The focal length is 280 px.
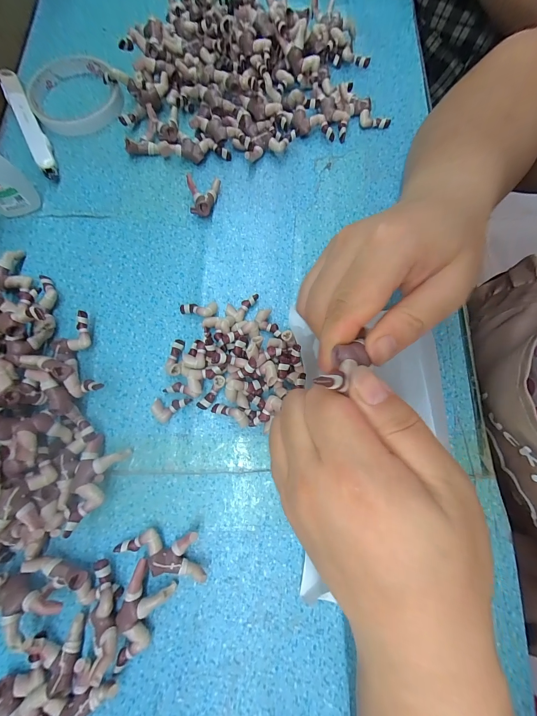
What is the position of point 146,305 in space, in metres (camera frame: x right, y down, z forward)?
(-0.098, -0.042, 0.225)

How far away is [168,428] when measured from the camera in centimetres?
20.3

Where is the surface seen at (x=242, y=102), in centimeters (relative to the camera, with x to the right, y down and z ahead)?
(-2.4, -23.7, 25.7)

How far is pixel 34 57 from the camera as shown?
0.948 feet

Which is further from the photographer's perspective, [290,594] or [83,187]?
[83,187]

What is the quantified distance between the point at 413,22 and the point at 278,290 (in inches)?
13.86

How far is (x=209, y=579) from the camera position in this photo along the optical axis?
0.181 metres

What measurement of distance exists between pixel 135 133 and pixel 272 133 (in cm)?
13.1

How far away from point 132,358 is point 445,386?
241mm

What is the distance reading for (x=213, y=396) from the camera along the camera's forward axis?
0.201 meters

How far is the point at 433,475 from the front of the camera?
0.332 feet

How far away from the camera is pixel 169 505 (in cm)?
19.1

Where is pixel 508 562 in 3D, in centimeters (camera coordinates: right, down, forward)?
(15.9, 13.6, 18.5)

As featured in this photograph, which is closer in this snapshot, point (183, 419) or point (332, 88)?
point (183, 419)

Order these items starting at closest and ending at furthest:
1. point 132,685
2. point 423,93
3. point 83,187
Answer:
point 132,685 → point 83,187 → point 423,93

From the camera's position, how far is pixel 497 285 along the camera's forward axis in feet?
0.899

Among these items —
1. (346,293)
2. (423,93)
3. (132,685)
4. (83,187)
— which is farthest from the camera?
(423,93)

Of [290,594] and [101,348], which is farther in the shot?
[101,348]

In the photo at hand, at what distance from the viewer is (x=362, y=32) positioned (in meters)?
0.291

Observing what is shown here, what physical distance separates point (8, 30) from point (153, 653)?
559mm

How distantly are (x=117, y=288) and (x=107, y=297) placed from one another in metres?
0.011

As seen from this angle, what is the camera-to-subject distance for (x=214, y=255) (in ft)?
0.775

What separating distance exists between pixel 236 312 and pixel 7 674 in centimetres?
26.1
